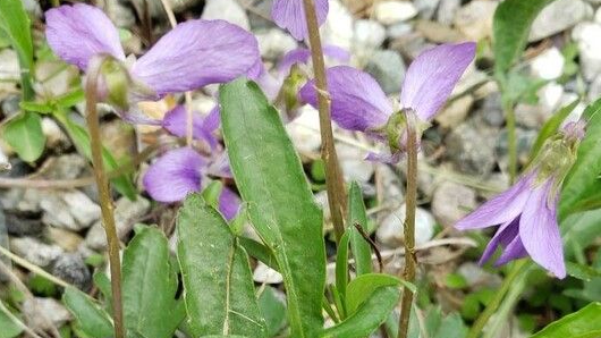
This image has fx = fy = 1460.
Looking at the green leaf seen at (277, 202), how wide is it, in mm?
Approximately 7 millimeters
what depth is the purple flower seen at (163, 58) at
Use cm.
Approximately 16.0 centimeters
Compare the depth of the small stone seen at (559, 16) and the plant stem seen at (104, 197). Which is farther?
The small stone
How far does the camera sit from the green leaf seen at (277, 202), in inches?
Approximately 6.9 inches
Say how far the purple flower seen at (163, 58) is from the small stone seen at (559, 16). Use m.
Approximately 0.112 meters
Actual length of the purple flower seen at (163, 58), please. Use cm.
Approximately 2.3 centimeters
